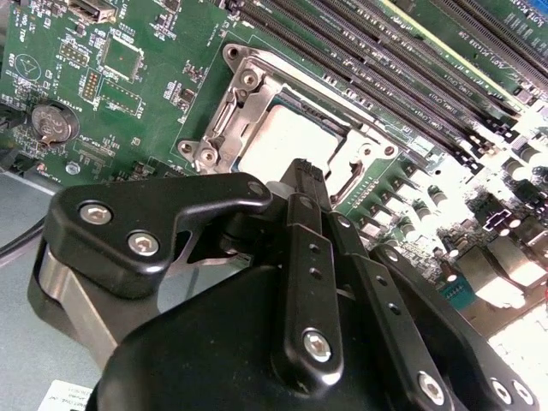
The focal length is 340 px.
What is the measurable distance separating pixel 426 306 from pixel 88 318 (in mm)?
91

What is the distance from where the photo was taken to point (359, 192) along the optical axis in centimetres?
19.6

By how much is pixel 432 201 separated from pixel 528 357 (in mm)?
99

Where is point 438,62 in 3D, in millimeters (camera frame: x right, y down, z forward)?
(77, -65, 155)

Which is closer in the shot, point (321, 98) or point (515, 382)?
point (515, 382)

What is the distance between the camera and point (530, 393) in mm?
82

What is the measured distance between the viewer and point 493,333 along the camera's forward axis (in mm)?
205

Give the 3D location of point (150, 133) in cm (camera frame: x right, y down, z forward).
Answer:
(-6.6, -3.8, 18.1)

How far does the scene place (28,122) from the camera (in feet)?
0.59

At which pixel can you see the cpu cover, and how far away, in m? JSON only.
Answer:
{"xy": [221, 116], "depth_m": 0.168}

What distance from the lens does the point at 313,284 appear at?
0.08 meters

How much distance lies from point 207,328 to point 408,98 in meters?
0.15

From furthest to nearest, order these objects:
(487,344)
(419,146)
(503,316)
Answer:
(503,316) → (419,146) → (487,344)

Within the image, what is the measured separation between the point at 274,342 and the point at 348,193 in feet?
0.43

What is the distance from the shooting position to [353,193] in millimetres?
197

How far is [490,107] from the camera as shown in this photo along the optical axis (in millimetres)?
162

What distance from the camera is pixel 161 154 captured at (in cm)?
18.8

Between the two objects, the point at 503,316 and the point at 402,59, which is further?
the point at 503,316
